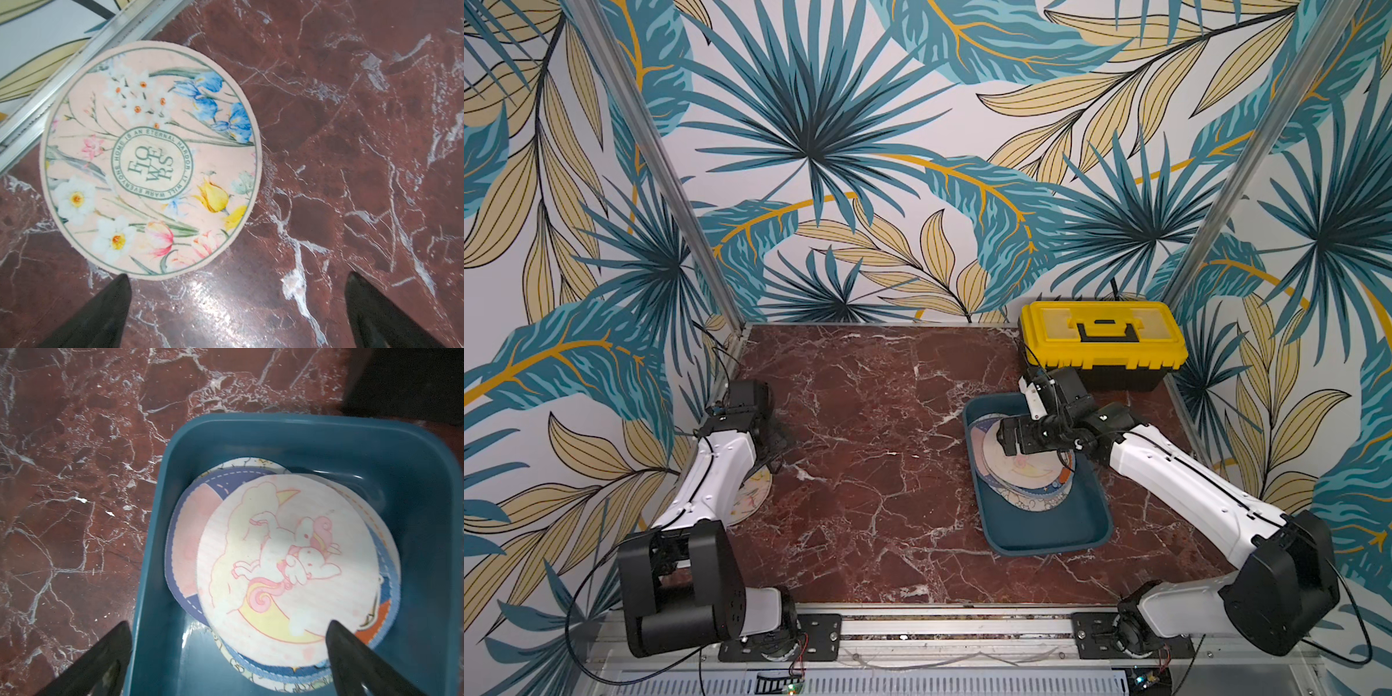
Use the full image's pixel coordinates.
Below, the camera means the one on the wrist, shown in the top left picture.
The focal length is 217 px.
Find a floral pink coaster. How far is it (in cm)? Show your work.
Position in the image: (150, 157)
Endpoints: (43, 135), (258, 184)
Span in the image = sqrt((258 - 43)^2 + (184 - 135)^2) = 221 px
True span: about 17.6 cm
Depth = focal length * true span / span in the image = 217 * 17.6 / 221 = 17.3 cm
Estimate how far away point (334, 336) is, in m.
0.185
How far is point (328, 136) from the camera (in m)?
0.183
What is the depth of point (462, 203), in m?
0.187
